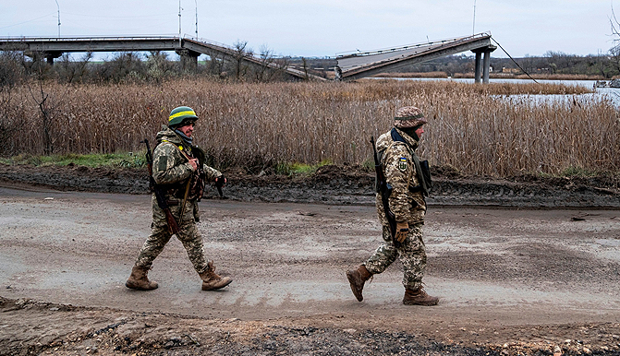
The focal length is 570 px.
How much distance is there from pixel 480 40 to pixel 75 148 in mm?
45109

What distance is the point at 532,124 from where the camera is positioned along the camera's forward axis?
42.6 feet

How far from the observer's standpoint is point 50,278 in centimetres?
644

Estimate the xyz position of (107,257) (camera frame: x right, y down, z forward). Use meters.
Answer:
(-2.58, 1.02, 7.30)

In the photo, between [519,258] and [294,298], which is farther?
[519,258]

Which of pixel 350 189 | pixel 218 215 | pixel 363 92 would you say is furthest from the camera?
pixel 363 92

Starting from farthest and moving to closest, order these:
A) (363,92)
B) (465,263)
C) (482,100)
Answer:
(363,92)
(482,100)
(465,263)

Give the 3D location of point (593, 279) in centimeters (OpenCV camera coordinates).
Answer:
(315, 113, 641)

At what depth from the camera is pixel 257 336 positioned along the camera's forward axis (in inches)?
189

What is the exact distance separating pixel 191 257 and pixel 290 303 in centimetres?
117

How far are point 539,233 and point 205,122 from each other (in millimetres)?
8622

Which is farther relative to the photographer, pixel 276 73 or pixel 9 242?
pixel 276 73

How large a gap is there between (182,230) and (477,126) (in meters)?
8.81

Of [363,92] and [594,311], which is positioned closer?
[594,311]

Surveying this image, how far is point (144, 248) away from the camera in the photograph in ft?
20.0

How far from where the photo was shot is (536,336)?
4.77 metres

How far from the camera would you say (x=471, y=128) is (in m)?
12.9

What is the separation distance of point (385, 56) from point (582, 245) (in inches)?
2027

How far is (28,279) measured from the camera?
6.39 m

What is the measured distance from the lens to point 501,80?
5933 centimetres

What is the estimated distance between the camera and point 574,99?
554 inches

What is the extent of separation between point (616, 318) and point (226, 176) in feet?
27.6

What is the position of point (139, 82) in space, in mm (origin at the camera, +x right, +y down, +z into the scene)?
(-8829, -4941, 29534)
